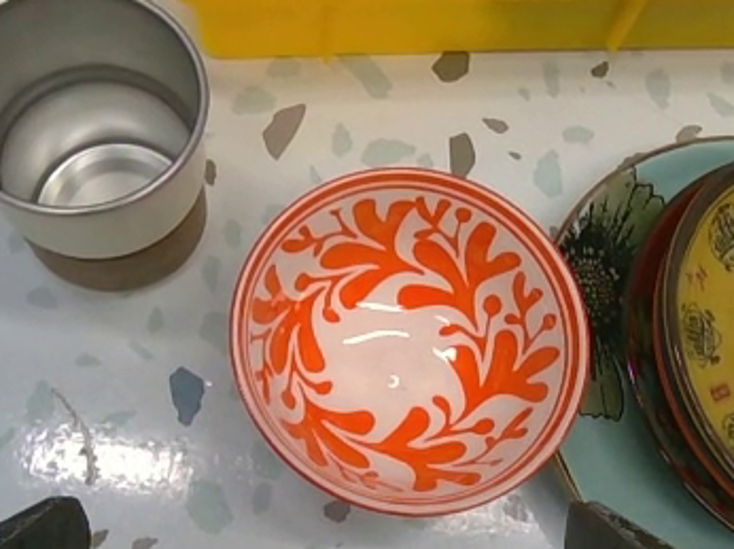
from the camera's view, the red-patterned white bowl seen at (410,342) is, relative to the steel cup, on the right.
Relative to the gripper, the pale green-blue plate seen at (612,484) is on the right.
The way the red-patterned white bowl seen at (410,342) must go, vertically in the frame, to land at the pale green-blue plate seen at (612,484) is down.
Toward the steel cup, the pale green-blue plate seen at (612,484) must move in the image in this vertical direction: up.
